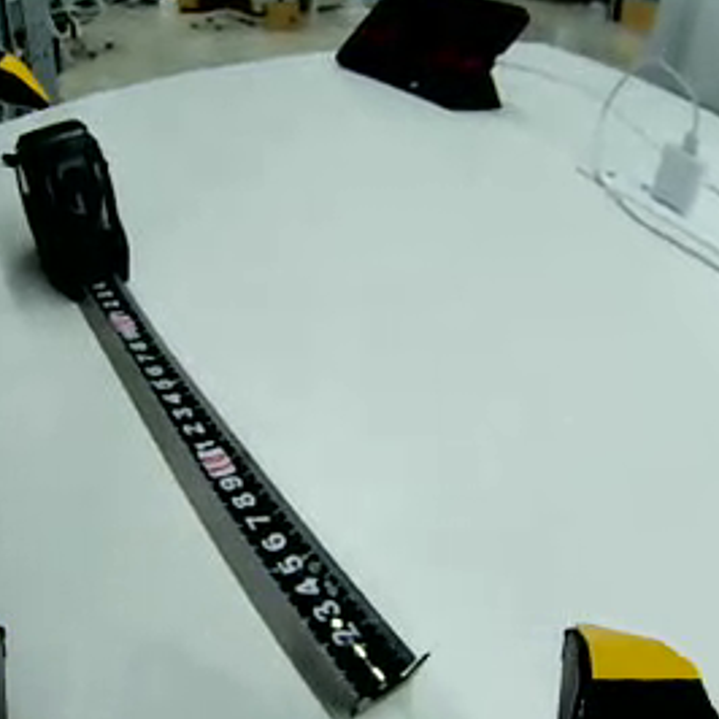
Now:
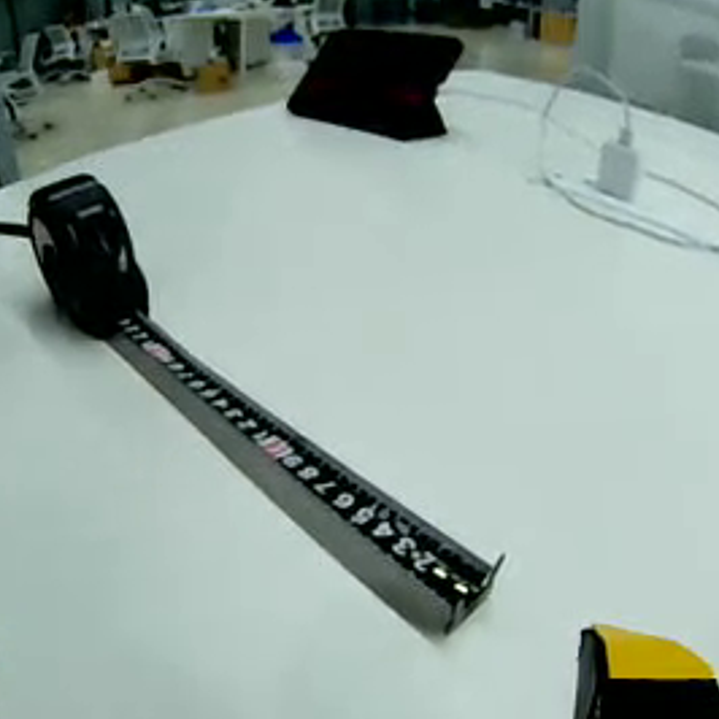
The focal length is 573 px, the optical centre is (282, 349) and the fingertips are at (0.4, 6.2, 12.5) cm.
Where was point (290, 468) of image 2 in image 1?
[225, 493]
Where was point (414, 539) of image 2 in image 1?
[340, 604]
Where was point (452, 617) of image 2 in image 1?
[357, 705]
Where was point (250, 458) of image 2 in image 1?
[188, 469]
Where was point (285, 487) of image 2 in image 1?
[216, 514]
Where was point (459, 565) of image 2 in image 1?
[381, 647]
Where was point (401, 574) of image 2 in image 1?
[314, 644]
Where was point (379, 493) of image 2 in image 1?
[314, 541]
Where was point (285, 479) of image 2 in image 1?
[217, 505]
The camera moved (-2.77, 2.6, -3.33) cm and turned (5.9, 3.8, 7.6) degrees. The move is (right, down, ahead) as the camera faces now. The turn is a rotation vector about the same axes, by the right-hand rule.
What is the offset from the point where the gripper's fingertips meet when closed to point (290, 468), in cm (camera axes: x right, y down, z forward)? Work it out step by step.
Same point in image 1: (225, 493)
Lens distortion: small
Without the rotation = (225, 493) rotated by (-5.9, -3.8, -7.6) degrees = (208, 568)
Shift in y = 568 - 468 = 100 px
Pixels from centre = 568 - 349 = 219 px
Depth = (focal length * move down - pixels from centre * move ahead) / shift = (573 * 2.6 - 219 * (-3.33)) / 100 = (1489.8 - (-729.27)) / 100 = 2219.07 / 100 = 22.2 cm
Right of the camera = (x - centre x) * depth / focal length = (290 - 282) * 22.2 / 573 = 0.3 cm
Down from the camera = (y - centre y) * depth / focal length = (468 - 349) * 22.2 / 573 = 4.6 cm
From the fingertips = (right, down, depth) - fingertips = (0.3, 4.6, 22.2) - (0.4, 6.2, 12.5) = (-0.1, -1.6, 9.7) cm
Between the fingers? no
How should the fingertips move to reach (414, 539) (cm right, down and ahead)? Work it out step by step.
Same point in image 1: (340, 604)
Lens distortion: large, but it mostly cancels out here
Without the rotation = (340, 604) rotated by (-5.9, -3.8, -7.6) degrees = (343, 668)
Shift in y = 668 - 539 = 129 px
Pixels from centre = 668 - 349 = 319 px
Depth = (focal length * move down - pixels from centre * move ahead) / shift = (573 * 2.6 - 319 * (-3.33)) / 129 = (1489.8 - (-1062.27)) / 129 = 2552.07 / 129 = 19.8 cm
Right of the camera ≈ 4.9 cm
Down from the camera ≈ 7.0 cm
From the fingertips = (right, down, depth) - fingertips = (4.9, 7.0, 19.8) - (0.4, 6.2, 12.5) = (4.5, 0.8, 7.3) cm
Between the fingers? no
